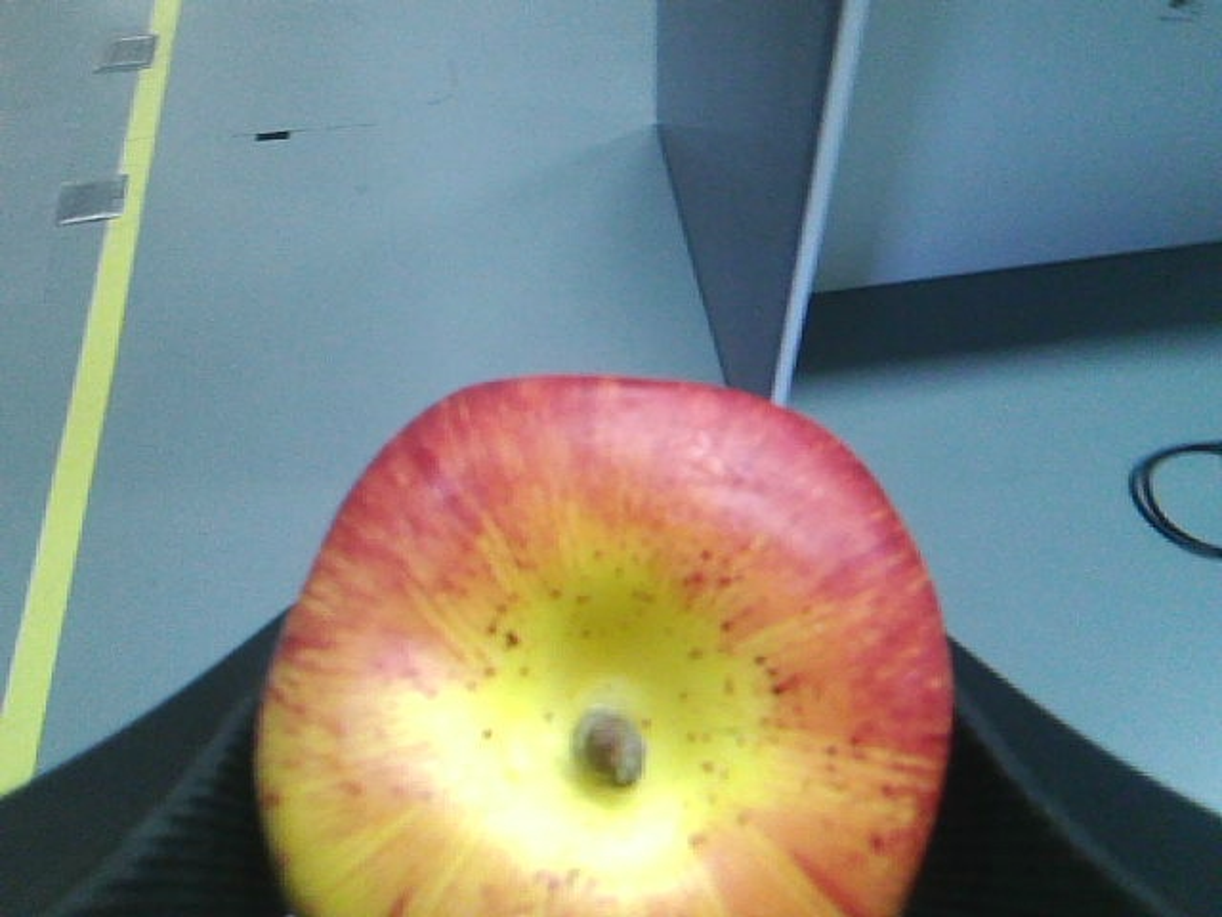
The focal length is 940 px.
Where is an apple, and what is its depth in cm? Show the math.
Position in the image: (613, 660)
Opposite edges: (277, 646), (946, 646)
Apparent size = 946 − 277 = 669 px
Physical size ≈ 6.3 cm
Depth = focal length × physical size / apparent size = 940 × 6.3 / 669 = 8.9 cm
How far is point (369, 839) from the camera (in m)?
0.077
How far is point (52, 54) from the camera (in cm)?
198.1
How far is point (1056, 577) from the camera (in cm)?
121.5
